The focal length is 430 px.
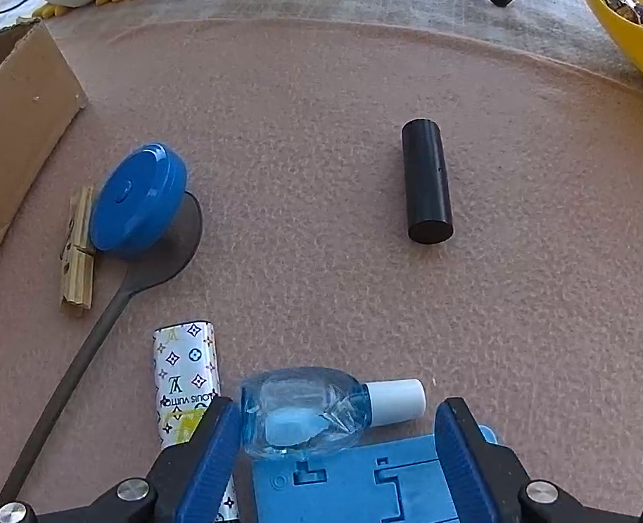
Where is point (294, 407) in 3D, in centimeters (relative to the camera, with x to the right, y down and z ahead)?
(-0.8, 4.2, 12.0)

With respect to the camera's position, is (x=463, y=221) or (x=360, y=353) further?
(x=463, y=221)

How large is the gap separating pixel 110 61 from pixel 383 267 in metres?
0.234

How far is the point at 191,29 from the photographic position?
0.250m

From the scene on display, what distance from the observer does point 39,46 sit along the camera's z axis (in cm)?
17.2

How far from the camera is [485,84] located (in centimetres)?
20.1

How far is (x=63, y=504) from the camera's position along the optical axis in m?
0.123

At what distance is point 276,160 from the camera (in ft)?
0.607

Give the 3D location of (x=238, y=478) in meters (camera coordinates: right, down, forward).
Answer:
(-0.027, 0.068, 0.123)

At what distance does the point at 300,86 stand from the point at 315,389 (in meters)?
0.152

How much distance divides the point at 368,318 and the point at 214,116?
12.8 centimetres

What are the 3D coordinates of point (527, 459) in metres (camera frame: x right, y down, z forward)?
(0.067, 0.063, 0.119)

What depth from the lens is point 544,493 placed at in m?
0.067

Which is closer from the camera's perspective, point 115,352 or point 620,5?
point 115,352

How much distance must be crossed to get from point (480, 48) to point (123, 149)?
201 mm

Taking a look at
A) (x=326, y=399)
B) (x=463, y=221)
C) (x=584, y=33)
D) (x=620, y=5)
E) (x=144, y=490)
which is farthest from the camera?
(x=584, y=33)

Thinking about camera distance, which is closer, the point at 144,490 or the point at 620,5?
the point at 144,490

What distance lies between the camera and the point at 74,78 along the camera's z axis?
20.7cm

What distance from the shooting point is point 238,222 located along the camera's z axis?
172 millimetres

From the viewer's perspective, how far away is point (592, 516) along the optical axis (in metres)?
0.063

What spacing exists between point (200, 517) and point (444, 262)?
0.389 ft

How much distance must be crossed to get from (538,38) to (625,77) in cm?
6.1

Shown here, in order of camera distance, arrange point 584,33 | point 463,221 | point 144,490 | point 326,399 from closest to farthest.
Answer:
point 144,490 → point 326,399 → point 463,221 → point 584,33
